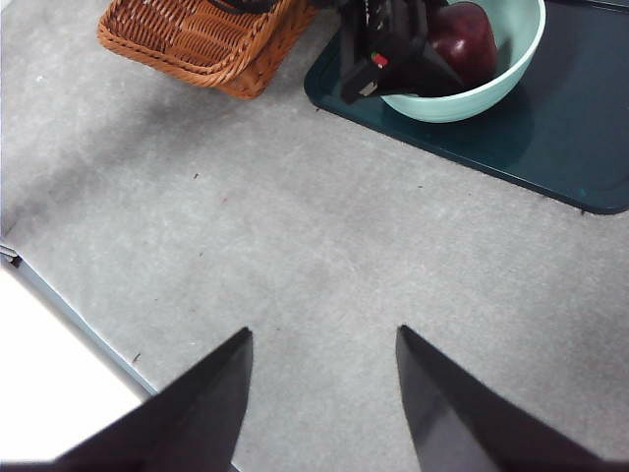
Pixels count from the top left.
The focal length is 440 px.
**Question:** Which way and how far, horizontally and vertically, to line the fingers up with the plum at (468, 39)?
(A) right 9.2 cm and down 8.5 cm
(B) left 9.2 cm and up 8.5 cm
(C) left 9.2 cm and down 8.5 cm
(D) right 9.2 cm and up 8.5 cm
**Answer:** D

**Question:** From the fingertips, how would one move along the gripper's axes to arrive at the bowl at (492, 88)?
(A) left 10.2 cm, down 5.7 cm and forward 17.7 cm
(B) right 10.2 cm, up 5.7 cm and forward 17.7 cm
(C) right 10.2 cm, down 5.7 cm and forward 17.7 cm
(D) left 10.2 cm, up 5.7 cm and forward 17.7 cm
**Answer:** B

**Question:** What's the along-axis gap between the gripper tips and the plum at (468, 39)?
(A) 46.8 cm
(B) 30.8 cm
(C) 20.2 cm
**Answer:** C

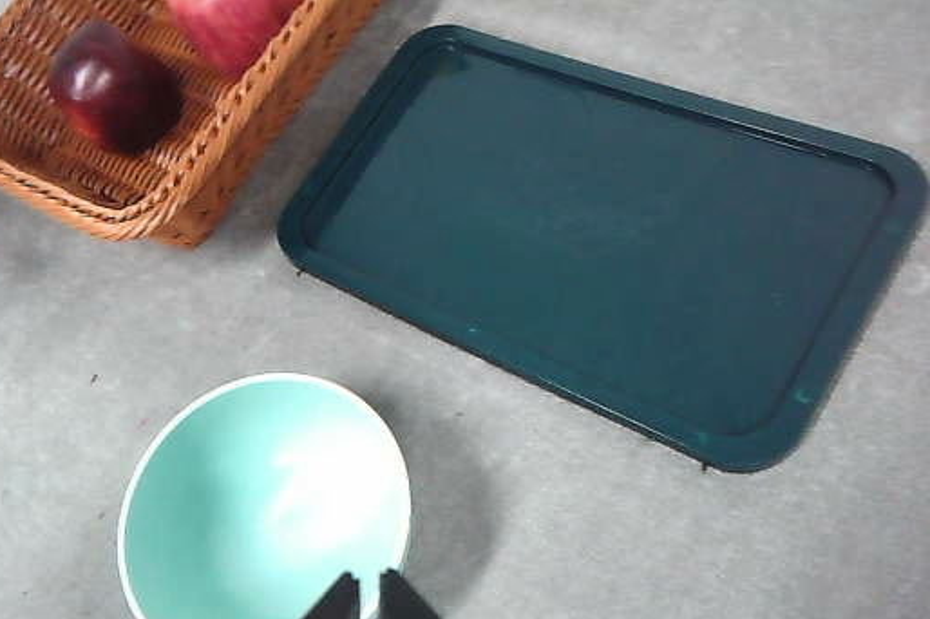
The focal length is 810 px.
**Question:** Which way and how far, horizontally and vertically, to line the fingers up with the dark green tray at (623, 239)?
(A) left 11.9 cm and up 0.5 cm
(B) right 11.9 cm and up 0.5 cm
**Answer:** B

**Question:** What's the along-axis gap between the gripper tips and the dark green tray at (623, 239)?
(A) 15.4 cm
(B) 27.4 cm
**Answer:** B

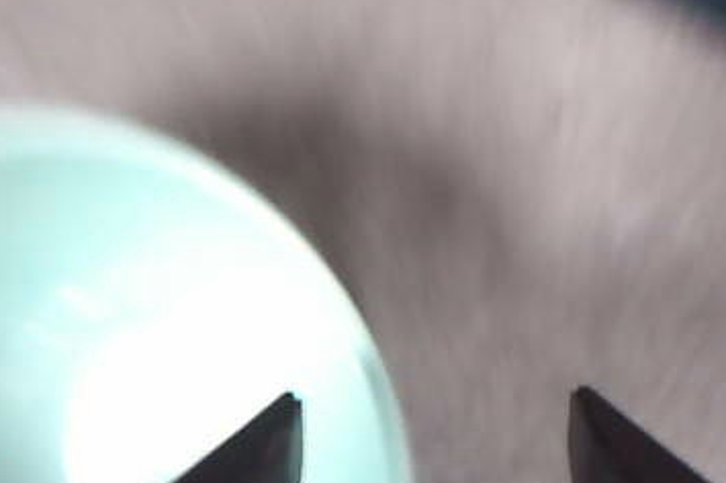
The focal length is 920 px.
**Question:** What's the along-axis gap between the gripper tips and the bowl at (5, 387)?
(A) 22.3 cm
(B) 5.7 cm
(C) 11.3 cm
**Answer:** B

